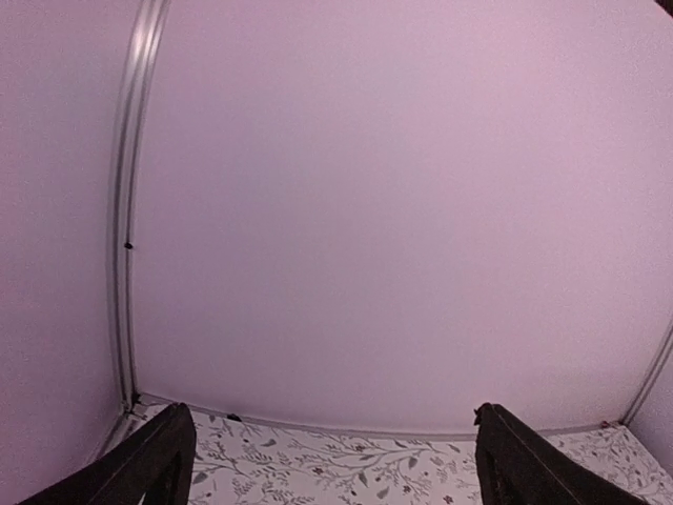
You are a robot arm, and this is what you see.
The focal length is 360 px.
Compare the depth of point column 64, row 161 and point column 431, row 260. Which is farther? Use a full sentence.
=> Comparing point column 431, row 260 and point column 64, row 161, the more distant object is point column 431, row 260.
How far do you reckon point column 420, row 485 is from point column 456, row 359? Use a full sentence.
=> Measured in 3D, the distance from point column 420, row 485 to point column 456, row 359 is 22.3 centimeters.
Which is farther out, point column 600, row 377 or point column 213, row 57? Use a full sentence.
=> Comparing point column 213, row 57 and point column 600, row 377, the more distant object is point column 600, row 377.
Is it more than 80 centimeters from the camera to point column 456, row 359? Write 1 for yes and 0 for no.
=> 0
distance from camera to point column 596, row 22? Use a full sentence.
=> Relative to the camera, point column 596, row 22 sits at a depth of 41.7 centimeters.
Between point column 431, row 260 and point column 213, row 57, what's the distance? Use a full sentence.
=> The estimated distance from point column 213, row 57 to point column 431, row 260 is 42.4 centimeters.
